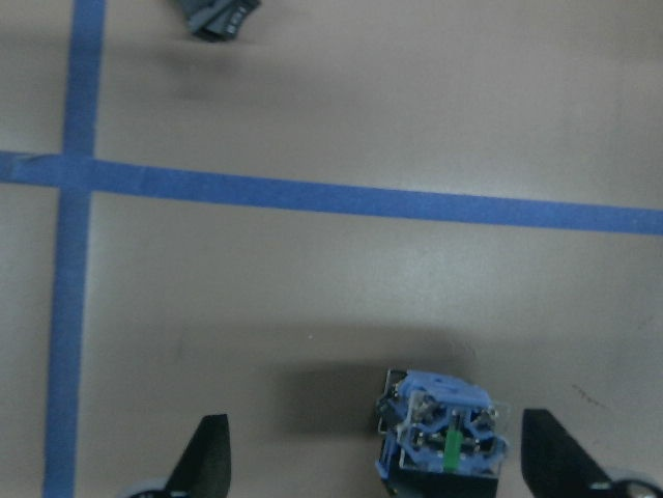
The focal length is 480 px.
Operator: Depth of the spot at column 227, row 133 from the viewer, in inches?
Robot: 6.3
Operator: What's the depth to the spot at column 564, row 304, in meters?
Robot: 0.182
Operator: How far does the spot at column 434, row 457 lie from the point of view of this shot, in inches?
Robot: 5.8
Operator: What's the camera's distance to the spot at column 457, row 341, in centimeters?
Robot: 17.7
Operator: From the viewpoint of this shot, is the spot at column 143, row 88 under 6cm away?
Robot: No
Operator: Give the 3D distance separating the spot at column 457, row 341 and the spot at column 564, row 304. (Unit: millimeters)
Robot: 44
